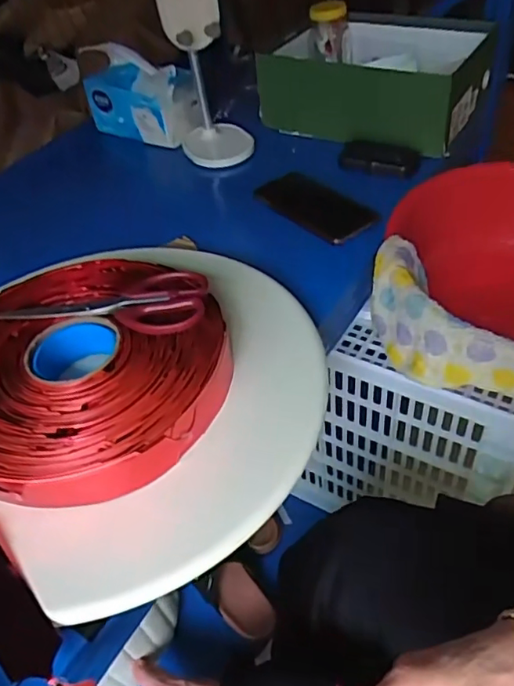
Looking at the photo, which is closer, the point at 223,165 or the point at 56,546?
the point at 56,546

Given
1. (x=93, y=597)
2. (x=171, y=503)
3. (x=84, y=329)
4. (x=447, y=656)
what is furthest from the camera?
(x=84, y=329)

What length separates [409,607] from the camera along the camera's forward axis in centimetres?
45.5

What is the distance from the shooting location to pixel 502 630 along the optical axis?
0.940 feet

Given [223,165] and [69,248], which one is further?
[69,248]

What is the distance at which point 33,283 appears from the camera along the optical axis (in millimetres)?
569

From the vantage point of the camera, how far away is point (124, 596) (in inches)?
14.31

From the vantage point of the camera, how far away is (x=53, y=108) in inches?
50.58

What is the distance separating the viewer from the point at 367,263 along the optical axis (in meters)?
0.642

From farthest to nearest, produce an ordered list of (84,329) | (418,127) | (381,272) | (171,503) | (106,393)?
(418,127) > (381,272) > (84,329) > (106,393) > (171,503)

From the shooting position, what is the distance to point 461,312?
0.680 meters

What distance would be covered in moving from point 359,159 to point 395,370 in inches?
12.44

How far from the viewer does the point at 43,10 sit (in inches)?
52.12

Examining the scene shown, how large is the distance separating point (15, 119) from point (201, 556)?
1.222m

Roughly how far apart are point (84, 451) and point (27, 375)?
0.099m

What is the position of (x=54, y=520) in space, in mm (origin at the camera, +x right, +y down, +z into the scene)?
(-151, 133, 410)

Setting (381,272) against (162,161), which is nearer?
(381,272)

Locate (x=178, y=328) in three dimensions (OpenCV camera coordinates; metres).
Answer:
(-0.067, -0.012, 0.474)

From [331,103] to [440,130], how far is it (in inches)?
6.34

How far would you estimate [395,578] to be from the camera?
0.472 m

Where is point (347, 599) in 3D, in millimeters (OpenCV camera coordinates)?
(82, 233, 477)

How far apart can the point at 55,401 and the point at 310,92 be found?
599mm

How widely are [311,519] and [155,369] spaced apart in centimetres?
58.9
